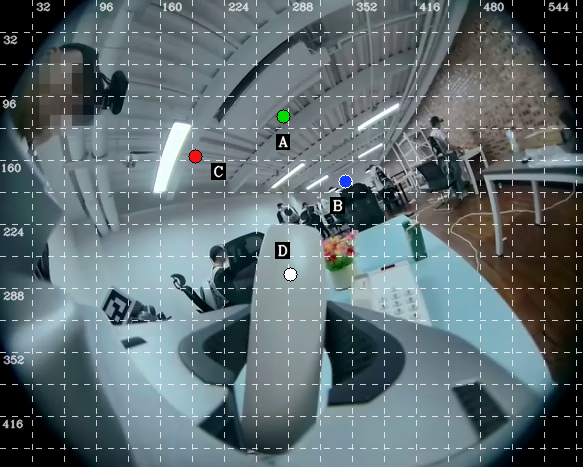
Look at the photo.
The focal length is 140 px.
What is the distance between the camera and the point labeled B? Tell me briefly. 4.93 meters.
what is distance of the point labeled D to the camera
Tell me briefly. Roughly 0.10 meters from the viewpoint.
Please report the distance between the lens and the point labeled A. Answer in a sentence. I'd say 2.22 meters.
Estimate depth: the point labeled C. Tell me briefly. Looks like 2.06 meters.
